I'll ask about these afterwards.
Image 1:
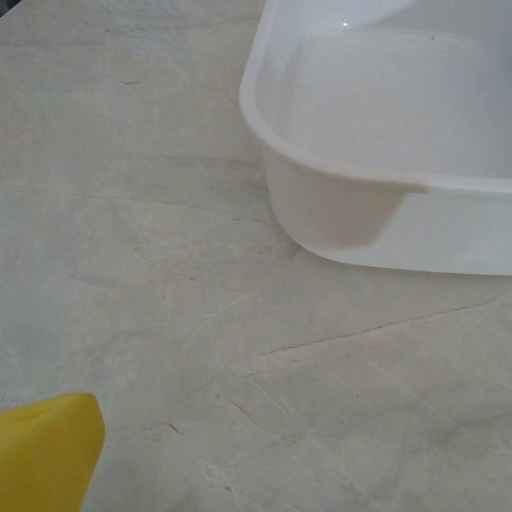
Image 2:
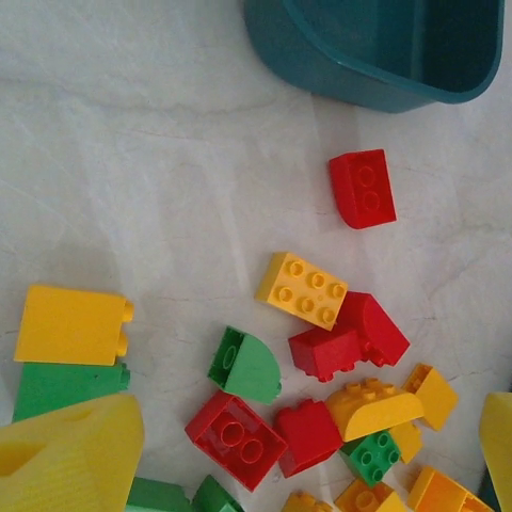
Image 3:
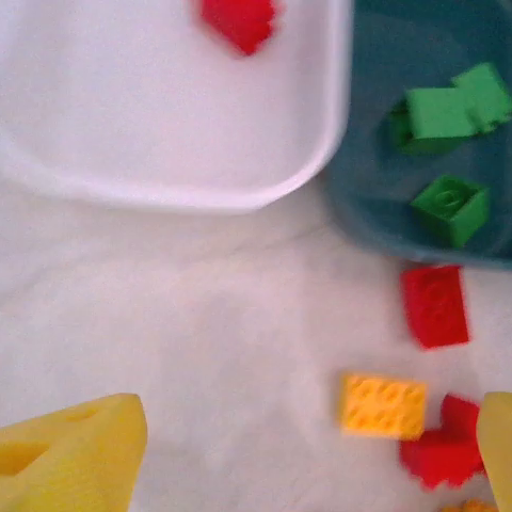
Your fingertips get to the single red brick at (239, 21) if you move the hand 40 millimetres to the left, 89 millimetres up and 208 millimetres forward.
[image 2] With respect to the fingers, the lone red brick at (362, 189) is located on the right.
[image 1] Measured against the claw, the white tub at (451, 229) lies right.
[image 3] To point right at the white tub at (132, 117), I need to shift 104 millimetres to the left and 39 millimetres up.
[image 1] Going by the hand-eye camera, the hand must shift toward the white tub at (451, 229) up.
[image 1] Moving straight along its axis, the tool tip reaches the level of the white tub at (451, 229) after 73 millimetres.
